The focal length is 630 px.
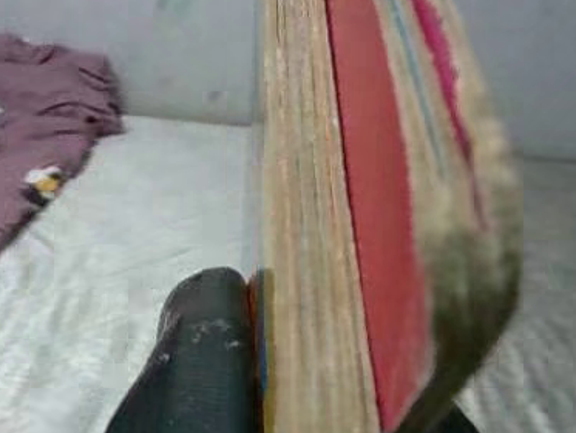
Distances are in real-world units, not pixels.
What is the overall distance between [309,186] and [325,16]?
0.035m

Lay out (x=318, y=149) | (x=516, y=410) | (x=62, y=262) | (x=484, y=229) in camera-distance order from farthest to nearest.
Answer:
(x=62, y=262), (x=516, y=410), (x=318, y=149), (x=484, y=229)

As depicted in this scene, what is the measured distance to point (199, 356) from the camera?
0.221ft

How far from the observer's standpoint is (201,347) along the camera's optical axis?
6.9 cm

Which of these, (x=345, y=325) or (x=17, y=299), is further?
(x=17, y=299)

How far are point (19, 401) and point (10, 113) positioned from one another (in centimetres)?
75.3

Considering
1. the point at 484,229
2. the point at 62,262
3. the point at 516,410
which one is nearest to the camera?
the point at 484,229

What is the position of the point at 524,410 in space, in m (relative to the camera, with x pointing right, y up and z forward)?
(0.250, -0.207, 0.674)

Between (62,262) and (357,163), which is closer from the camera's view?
(357,163)

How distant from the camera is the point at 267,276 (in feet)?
0.227

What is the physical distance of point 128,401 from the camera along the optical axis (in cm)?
6.7

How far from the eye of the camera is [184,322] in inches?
2.92

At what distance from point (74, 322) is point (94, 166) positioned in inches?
18.84

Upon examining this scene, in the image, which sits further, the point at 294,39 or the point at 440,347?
the point at 294,39

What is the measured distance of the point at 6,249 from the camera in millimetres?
841

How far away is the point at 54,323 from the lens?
0.710 meters

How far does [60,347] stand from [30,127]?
615mm

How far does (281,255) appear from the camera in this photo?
69mm

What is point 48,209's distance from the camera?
37.82 inches

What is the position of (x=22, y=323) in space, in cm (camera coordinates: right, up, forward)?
(-30.9, -12.5, 70.3)

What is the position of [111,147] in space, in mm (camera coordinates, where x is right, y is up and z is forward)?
(-344, 133, 1219)

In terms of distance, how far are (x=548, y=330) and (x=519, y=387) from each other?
0.477ft

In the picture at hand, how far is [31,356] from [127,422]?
2.153 feet
